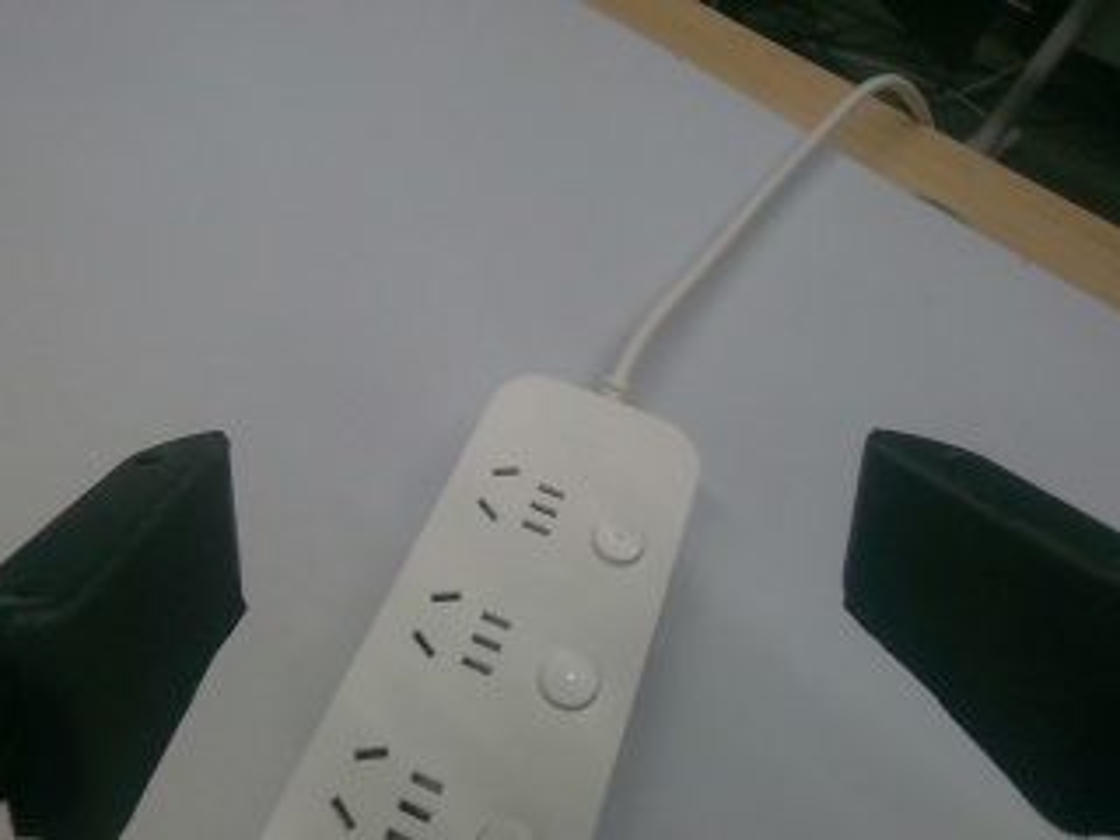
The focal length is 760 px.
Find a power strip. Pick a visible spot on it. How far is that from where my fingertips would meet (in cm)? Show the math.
Where the fingertips would meet: at (521, 464), depth ~ 11.2 cm
Power strip: at (463, 743), depth ~ 17.7 cm
Forward = object depth - fingertip depth = 17.7 - 11.2 = 6.5 cm
Right of the fingertips ~ -0.8 cm
Down from the fingertips ~ 6.9 cm
Distance = sqrt(forward**2 + right**2 + down**2) = sqrt(6.5**2 + (-0.8)**2 + 6.9**2) = 9.5 cm
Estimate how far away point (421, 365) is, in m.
0.280
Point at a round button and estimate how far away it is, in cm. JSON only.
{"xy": [568, 670], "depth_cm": 18.7}
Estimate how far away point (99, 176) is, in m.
0.323
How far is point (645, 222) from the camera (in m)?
0.335
